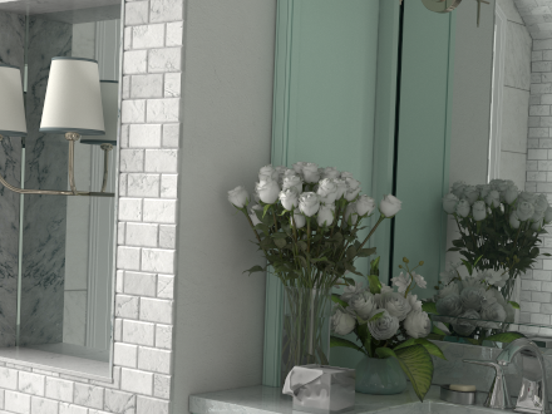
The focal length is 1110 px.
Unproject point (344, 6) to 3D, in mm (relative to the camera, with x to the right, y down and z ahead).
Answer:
(207, -602, 3366)

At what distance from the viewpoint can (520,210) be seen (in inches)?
124

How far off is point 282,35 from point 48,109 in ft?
2.27

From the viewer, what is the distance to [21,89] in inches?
135

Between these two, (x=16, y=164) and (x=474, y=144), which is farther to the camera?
(x=16, y=164)

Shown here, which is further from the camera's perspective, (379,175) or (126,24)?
(379,175)

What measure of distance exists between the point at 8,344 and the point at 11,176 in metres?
0.55

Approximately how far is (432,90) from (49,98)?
44.5 inches

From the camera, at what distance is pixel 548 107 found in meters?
3.11

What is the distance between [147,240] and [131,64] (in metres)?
0.49

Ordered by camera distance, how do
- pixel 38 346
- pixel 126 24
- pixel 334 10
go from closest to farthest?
pixel 126 24, pixel 334 10, pixel 38 346

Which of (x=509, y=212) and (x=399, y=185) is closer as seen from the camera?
(x=509, y=212)

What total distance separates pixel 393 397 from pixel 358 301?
0.28m

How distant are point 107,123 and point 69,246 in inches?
16.4

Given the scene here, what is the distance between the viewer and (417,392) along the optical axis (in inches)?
117

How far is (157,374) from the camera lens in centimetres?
298

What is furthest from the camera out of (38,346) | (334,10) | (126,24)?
(38,346)

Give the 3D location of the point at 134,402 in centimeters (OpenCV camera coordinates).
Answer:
(-39, 53, 304)

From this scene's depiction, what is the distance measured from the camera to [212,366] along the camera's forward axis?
10.1ft

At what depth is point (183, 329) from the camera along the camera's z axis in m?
2.98

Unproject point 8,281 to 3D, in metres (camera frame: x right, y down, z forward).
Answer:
(-0.87, 0.25, 3.67)

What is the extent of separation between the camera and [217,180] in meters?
3.06

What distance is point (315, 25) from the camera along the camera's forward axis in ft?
10.7
